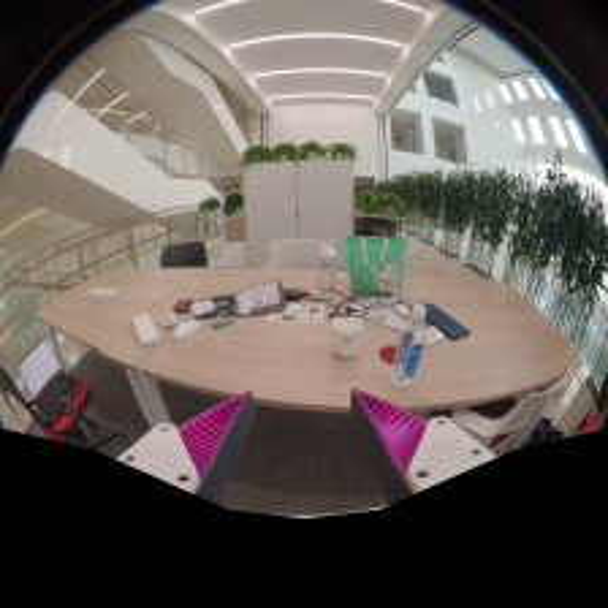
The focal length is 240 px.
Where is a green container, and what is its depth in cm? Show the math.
Position in the image: (375, 261)
Edges: (348, 267), (403, 267)
Apparent span = 403 - 348 = 55 px
Real span ≈ 24.7 cm
Distance from the camera = focal length × real span / apparent span = 240 × 24.7 / 55 = 107.8 cm
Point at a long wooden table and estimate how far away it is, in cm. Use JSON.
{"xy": [259, 359], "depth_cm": 64.4}
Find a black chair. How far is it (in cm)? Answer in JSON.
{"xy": [185, 256], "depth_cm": 185.6}
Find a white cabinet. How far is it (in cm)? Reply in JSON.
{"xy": [299, 196], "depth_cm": 309.5}
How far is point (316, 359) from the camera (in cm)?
64.6
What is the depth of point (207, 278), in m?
1.305
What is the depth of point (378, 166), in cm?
592.3
